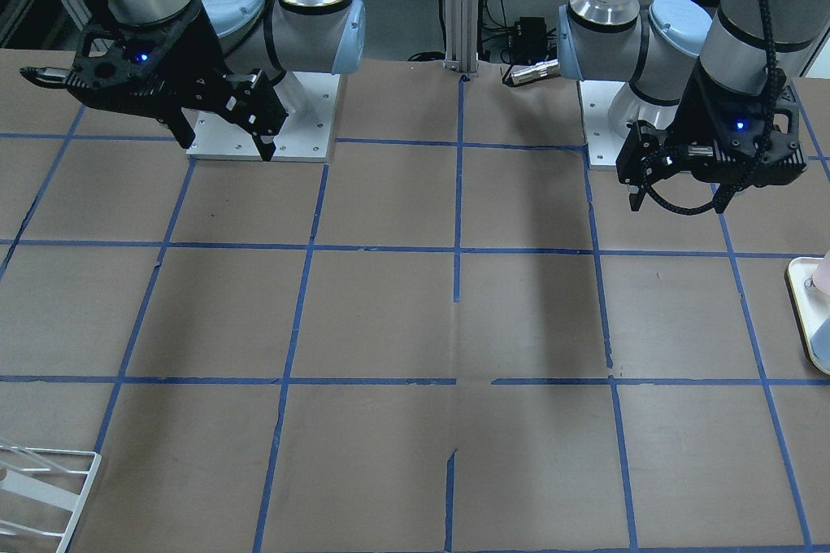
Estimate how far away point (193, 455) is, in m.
0.778
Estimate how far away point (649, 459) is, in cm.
80.8
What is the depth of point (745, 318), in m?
0.936
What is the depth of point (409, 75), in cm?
116.9
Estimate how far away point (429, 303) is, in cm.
91.5
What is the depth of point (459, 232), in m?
0.989
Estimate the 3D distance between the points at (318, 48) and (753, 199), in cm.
80.8
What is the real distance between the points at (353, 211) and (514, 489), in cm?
54.7
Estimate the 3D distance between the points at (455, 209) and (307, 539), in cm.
57.2
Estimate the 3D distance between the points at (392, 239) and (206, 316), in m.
0.316
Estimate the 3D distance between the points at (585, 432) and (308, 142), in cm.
72.5
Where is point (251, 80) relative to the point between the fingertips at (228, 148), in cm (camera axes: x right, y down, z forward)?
6.5, -3.9, -9.1
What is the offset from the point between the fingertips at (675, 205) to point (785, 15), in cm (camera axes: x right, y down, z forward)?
0.7, -9.3, -22.4
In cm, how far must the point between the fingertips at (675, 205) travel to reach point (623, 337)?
33.2
